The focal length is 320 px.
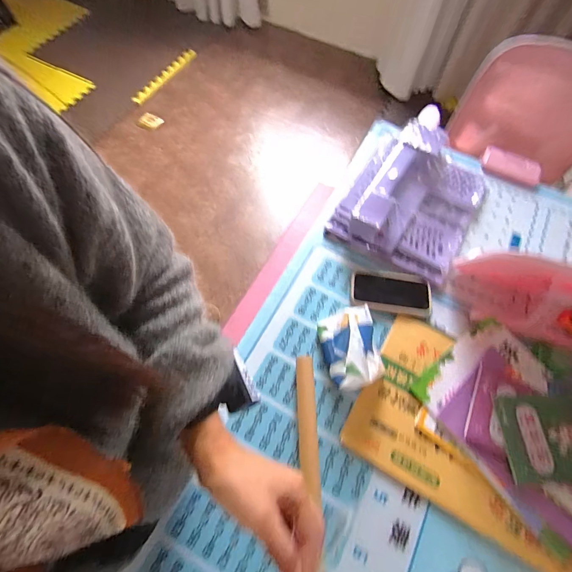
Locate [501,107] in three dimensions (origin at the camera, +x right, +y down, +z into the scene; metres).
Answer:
(0.547, -0.452, 0.817)

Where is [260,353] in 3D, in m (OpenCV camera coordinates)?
(-0.043, 0.116, 0.552)

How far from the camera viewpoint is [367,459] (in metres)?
0.48

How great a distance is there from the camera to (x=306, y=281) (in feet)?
1.97

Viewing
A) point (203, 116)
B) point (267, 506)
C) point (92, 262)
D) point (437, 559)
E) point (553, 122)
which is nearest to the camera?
point (92, 262)

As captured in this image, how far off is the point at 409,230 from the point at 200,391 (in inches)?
19.03

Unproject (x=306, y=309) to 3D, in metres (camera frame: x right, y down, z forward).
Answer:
(0.037, 0.043, 0.576)

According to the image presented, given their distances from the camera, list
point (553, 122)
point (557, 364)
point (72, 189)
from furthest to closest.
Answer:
point (553, 122)
point (557, 364)
point (72, 189)

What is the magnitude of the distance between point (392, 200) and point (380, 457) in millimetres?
429

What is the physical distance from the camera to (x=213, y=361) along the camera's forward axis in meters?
0.29

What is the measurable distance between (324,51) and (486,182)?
1100 millimetres

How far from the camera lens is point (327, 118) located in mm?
1412

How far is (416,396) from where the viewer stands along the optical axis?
50.8cm

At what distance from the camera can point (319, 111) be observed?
141.5 centimetres

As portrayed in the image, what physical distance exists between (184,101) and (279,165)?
0.48 m

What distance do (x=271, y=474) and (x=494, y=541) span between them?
0.38 metres

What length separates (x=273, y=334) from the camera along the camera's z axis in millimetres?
564

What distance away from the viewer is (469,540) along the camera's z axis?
430mm

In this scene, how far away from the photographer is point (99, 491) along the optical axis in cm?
19.5

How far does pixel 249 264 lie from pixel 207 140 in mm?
577

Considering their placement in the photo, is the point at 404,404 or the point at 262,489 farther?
the point at 404,404

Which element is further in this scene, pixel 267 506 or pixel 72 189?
pixel 267 506

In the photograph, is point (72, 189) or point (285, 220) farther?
point (285, 220)
